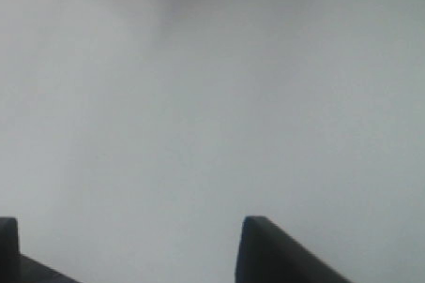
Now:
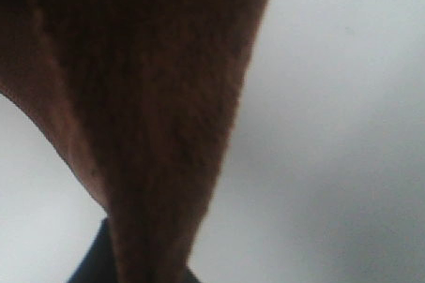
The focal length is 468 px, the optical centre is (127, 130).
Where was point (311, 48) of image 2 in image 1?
out of view
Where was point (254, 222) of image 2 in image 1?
out of view
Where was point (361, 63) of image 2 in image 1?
out of view
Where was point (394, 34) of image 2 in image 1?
out of view
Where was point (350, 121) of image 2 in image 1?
out of view
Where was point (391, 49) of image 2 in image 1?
out of view
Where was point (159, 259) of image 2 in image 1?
on the gripper
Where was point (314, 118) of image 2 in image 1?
out of view
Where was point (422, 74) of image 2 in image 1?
out of view
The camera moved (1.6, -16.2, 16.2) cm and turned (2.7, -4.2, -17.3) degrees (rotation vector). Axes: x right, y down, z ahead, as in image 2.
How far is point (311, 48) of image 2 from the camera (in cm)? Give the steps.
Same point in image 1: out of view, so can't triangulate
Depth ≈ 28.2 cm
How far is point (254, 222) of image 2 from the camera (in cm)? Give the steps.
Same point in image 1: out of view, so can't triangulate
Depth ≈ 24.4 cm
